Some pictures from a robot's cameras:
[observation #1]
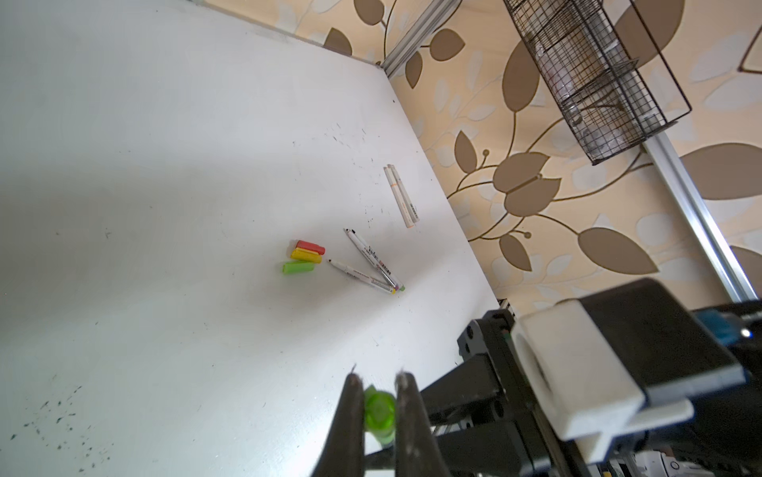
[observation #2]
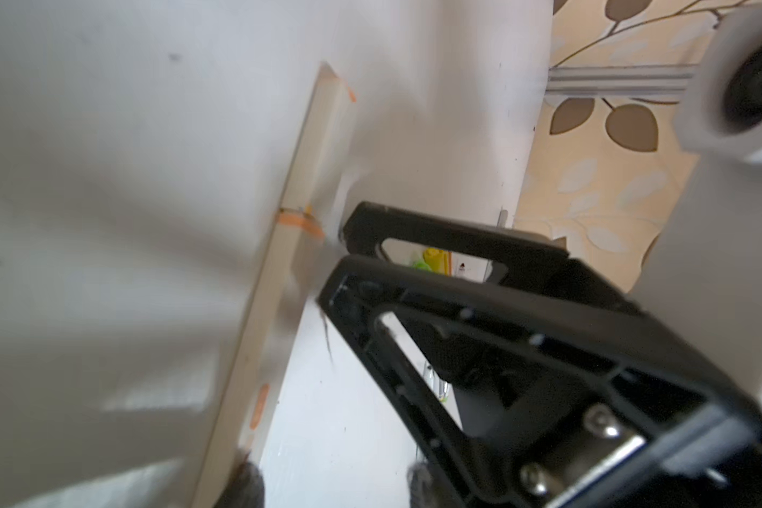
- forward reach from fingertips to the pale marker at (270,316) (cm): 2.5
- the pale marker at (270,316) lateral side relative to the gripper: left
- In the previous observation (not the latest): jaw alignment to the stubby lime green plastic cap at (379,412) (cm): right by 0.0 / down by 0.5
